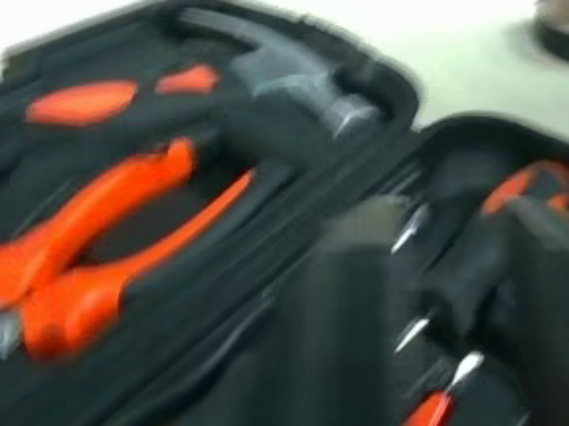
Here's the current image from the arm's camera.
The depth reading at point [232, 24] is 34.8 cm.
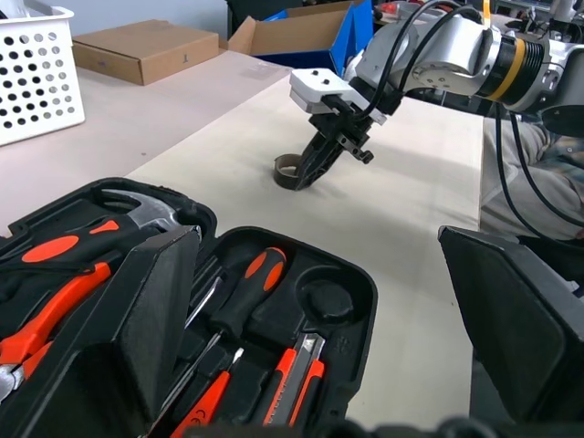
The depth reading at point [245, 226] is 31.6 cm.
